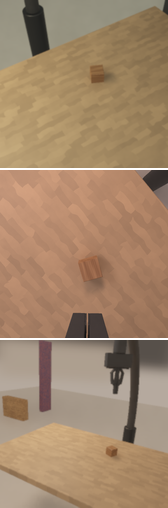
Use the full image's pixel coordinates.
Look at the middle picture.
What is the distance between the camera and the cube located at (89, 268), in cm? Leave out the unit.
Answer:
41.2
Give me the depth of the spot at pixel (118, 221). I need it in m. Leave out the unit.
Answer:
0.441
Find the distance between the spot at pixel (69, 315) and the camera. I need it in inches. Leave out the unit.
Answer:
18.5
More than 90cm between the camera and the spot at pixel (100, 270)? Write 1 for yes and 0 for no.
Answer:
0
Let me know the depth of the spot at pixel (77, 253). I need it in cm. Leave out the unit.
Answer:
45.1
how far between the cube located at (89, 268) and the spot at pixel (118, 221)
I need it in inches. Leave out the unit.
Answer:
5.0
